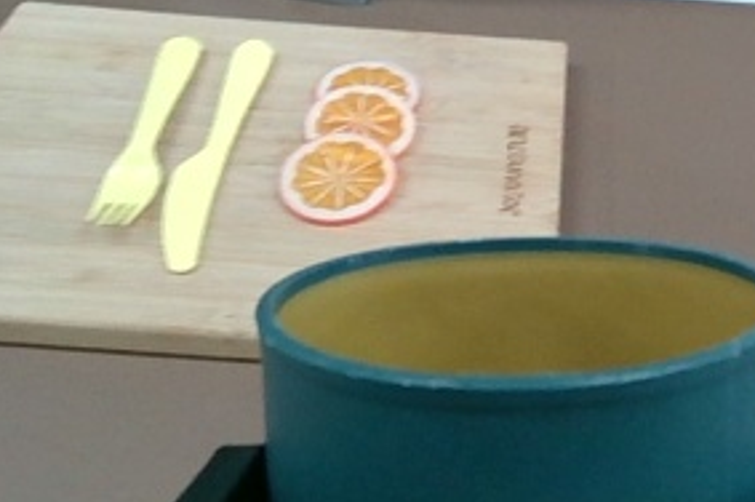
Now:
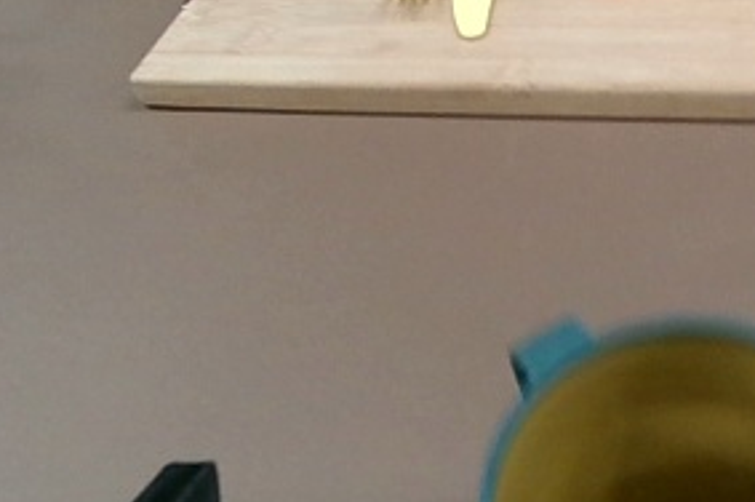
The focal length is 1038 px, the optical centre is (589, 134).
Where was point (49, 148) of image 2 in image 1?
out of view
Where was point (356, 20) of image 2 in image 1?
[56, 240]
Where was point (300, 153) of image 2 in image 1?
out of view
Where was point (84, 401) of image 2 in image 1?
out of view
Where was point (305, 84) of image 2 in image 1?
out of view
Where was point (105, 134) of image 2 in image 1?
out of view
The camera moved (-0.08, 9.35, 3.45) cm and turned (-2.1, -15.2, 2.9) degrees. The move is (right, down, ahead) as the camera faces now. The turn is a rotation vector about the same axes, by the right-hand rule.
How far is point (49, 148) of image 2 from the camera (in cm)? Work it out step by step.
Same point in image 1: out of view, so can't triangulate
Estimated depth ≈ 47.3 cm
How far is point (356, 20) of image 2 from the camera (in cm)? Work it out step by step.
Same point in image 1: (56, 240)
Lens distortion: small
Corrected for the turn = (56, 240) rotated by (2.1, 15.2, -2.9) degrees = (374, 211)
Parallax in y = 211 - 20 = 191 px
Pixels from centre = 211 - 134 = 77 px
Depth = (focal length * move down - pixels from centre * move ahead) / parallax = (1038 * 9.35 - 77 * 3.45) / 191 = (9705.3 - 265.65) / 191 = 9439.65 / 191 = 49.4 cm
